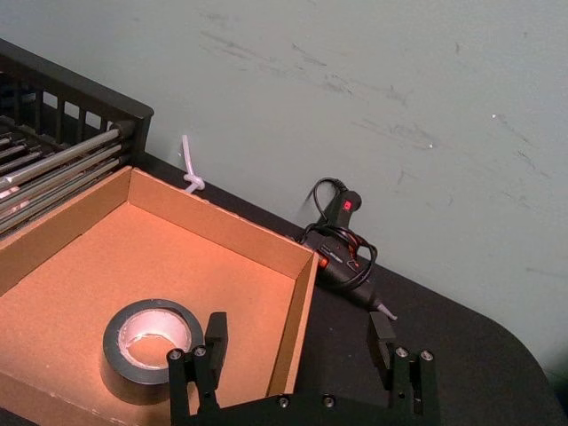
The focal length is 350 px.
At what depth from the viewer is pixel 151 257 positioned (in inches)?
11.93

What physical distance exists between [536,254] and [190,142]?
431 mm

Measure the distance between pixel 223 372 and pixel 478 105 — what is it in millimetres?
335

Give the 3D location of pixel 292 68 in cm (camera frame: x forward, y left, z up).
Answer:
(36.4, -0.7, 15.7)

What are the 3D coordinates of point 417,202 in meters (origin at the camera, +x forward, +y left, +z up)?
(0.400, -0.151, 0.018)

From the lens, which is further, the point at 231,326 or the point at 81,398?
the point at 231,326

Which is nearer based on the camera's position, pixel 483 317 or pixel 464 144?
pixel 464 144

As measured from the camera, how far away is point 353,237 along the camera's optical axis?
361 millimetres

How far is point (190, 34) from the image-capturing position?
374 mm

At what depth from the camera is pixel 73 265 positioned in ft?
0.874

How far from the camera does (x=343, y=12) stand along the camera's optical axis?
0.331 meters

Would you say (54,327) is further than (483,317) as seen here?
No

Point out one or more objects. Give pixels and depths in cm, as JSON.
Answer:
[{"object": "silver tape", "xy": [152, 349], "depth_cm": 23.8}]

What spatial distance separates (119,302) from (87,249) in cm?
6.0

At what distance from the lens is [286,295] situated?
33.0 centimetres

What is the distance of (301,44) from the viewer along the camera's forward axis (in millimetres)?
352

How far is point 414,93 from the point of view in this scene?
34.9cm

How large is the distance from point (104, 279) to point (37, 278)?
43 mm
